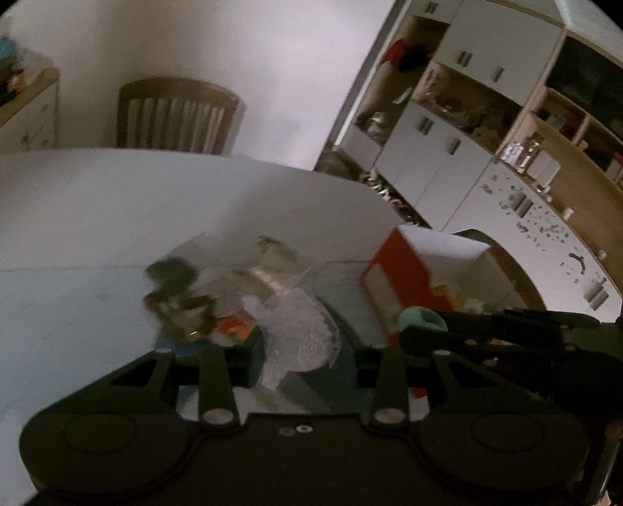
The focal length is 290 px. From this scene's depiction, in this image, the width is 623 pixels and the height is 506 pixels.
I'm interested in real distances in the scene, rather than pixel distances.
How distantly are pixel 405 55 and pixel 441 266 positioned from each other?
2.969 m

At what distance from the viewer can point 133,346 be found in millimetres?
235

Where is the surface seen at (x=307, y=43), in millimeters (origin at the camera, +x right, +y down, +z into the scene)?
(1, -918, 936)

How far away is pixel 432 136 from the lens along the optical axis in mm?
2054

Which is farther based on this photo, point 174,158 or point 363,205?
point 363,205

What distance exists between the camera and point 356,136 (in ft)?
9.274

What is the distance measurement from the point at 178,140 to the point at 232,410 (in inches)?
45.80

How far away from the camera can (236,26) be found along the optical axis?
783mm

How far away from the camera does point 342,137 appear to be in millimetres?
3001

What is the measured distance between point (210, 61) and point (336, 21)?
1.786ft

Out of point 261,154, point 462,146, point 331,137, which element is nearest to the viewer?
point 261,154

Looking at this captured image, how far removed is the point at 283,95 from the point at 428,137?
4.979ft

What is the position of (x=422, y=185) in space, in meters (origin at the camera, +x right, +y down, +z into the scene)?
(0.951, -0.666, 2.189)

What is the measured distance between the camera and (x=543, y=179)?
5.016ft

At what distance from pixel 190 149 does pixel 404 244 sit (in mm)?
997

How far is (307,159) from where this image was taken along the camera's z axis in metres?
1.420

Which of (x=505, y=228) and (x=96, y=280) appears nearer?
(x=96, y=280)

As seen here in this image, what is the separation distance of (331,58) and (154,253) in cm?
117.1

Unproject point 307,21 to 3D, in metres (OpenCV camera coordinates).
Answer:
(0.003, -0.978, 0.854)

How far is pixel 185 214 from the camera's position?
1.283 feet

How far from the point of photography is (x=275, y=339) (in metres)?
0.142

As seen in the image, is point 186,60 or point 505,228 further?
point 505,228

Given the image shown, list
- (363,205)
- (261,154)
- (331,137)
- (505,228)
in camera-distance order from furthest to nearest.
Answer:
1. (331,137)
2. (505,228)
3. (261,154)
4. (363,205)
